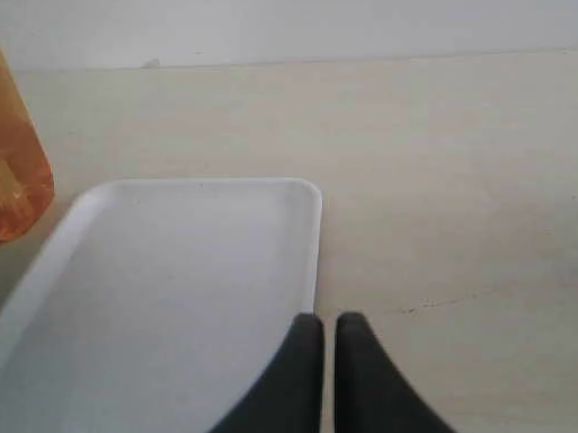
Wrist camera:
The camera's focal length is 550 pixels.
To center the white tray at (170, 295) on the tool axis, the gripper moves 4.1 inches to the left and 4.3 inches down.
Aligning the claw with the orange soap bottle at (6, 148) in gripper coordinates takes 9.2 inches to the left and 1.3 inches down.
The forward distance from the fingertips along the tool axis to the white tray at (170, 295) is 8.6 inches.
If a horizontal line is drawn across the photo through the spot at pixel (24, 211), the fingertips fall below it.
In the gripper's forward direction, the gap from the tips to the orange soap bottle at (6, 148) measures 11.6 inches.
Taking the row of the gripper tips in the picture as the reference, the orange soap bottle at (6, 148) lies above it.
